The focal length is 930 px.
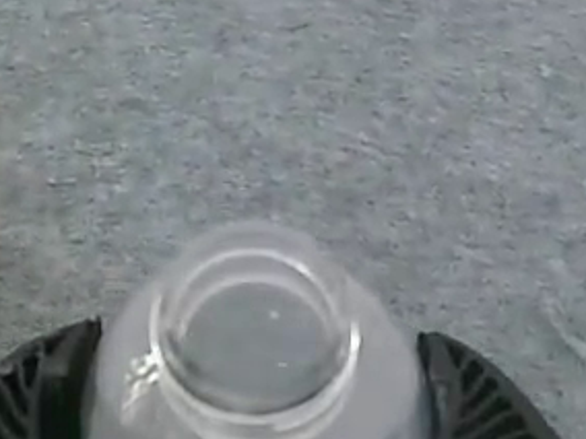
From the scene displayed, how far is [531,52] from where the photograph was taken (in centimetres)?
49.7

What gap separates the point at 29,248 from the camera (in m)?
0.353

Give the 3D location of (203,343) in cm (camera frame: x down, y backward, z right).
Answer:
(1.5, -11.6, -1.1)

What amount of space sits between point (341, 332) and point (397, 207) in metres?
0.285

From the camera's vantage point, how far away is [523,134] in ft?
1.471

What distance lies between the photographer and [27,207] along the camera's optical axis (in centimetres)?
36.8

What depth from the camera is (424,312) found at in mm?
364

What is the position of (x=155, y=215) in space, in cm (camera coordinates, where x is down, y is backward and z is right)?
(-0.2, -37.6, -5.6)

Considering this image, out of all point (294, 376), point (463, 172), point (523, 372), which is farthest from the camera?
point (463, 172)

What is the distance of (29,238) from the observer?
35.8cm

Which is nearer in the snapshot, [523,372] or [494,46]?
[523,372]

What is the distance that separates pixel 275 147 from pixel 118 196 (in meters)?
0.076

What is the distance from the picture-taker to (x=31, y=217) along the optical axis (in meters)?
0.365

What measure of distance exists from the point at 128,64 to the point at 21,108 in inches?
2.31

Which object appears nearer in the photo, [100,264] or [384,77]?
[100,264]

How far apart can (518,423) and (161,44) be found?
37.5cm

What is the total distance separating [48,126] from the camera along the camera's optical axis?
0.403 m

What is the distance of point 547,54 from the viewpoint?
1.634ft

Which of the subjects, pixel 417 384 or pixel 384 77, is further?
pixel 384 77

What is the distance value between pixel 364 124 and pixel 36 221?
159 millimetres

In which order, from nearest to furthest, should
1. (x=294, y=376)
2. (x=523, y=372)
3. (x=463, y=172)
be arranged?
(x=294, y=376), (x=523, y=372), (x=463, y=172)

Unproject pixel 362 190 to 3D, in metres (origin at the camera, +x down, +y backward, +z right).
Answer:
(-0.013, -0.404, 0.030)
